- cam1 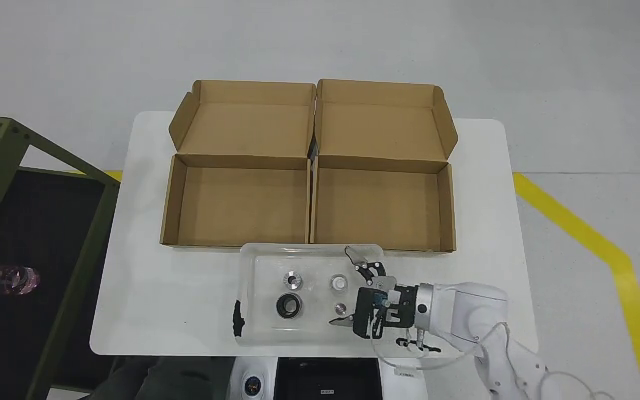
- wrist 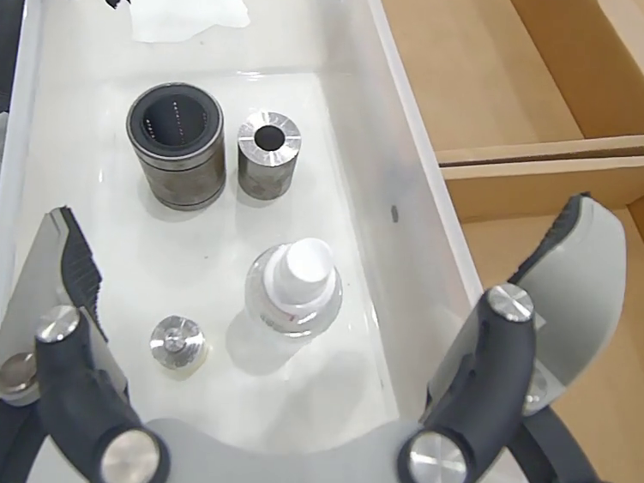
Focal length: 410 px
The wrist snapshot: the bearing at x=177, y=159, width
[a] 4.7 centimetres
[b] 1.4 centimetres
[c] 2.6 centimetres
a
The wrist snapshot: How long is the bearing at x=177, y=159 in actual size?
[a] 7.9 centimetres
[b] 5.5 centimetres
a
